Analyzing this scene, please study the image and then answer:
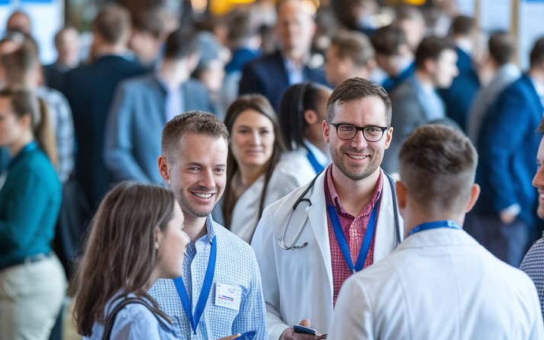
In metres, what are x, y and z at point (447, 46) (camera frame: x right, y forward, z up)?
(1.13, 13.99, 0.79)

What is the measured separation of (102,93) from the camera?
572 inches

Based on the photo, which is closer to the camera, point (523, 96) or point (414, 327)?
point (414, 327)

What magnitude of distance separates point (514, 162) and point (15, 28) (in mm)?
5484

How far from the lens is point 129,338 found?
481 centimetres

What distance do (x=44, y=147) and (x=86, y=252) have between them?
16.6 ft

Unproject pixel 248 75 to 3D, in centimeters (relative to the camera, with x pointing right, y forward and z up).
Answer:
(-14, 1339, 58)

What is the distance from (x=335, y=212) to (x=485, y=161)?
7.69 m

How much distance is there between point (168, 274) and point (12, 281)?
4948 mm

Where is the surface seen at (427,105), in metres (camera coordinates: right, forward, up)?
(0.94, 13.19, 0.39)

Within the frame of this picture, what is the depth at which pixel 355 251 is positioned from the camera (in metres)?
6.30

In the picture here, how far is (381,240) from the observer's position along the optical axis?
20.4 feet

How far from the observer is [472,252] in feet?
15.3

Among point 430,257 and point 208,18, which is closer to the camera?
point 430,257

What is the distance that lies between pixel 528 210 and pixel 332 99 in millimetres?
8043

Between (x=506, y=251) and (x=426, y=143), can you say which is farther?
(x=506, y=251)

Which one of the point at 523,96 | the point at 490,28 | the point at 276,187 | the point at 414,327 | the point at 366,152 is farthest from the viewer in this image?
the point at 490,28

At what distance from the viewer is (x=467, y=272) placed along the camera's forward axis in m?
4.59

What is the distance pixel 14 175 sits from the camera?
32.0ft

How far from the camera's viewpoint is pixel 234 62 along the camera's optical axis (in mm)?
19390

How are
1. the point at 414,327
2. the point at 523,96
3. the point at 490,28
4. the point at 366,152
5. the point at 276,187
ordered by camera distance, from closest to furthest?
the point at 414,327 → the point at 366,152 → the point at 276,187 → the point at 523,96 → the point at 490,28

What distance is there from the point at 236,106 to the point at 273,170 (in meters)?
0.43

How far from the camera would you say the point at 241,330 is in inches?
235
